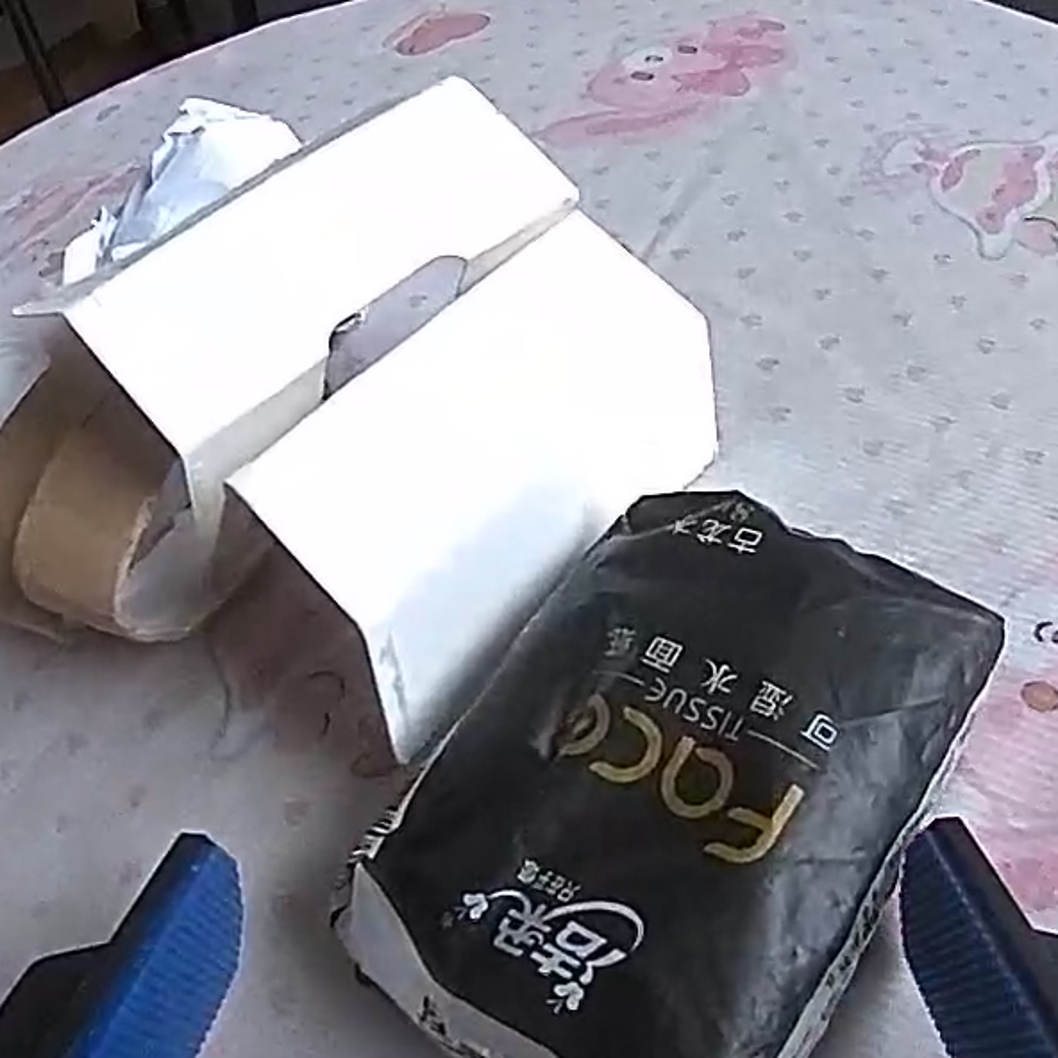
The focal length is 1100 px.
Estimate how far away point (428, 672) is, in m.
0.134
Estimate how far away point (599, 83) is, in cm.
26.8
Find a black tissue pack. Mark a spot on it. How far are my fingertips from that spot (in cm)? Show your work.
Where the fingertips would meet: at (575, 848), depth ≈ 12.9 cm
Black tissue pack: at (687, 797), depth ≈ 11.1 cm
Forward = object depth − fingertip depth = 11.1 − 12.9 = -1.8 cm
Right of the fingertips ≈ 1.1 cm
Down from the fingertips ≈ -1.0 cm
Distance = √(forward² + right² + down²) = √((-1.8)² + 1.1² + (-1.0)²) = 2.3 cm
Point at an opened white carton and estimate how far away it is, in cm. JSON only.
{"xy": [428, 395], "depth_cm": 14.0}
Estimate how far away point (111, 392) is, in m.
0.154
